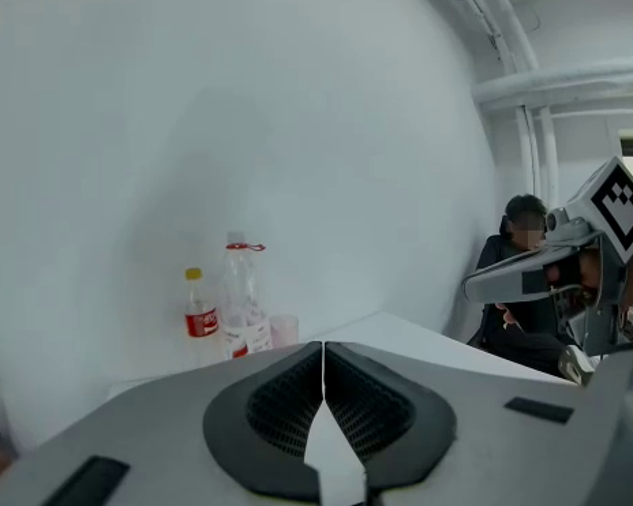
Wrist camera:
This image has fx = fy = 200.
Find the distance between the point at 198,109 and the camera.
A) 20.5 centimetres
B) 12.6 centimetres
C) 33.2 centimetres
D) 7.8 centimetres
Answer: C
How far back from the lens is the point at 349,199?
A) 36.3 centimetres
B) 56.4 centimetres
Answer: B
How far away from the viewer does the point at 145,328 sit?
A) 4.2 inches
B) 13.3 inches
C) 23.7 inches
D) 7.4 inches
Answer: B
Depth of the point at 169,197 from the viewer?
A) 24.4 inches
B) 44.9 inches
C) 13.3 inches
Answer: C
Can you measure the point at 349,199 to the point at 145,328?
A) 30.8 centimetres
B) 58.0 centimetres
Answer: B
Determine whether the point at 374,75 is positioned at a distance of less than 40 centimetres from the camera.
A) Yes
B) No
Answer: B
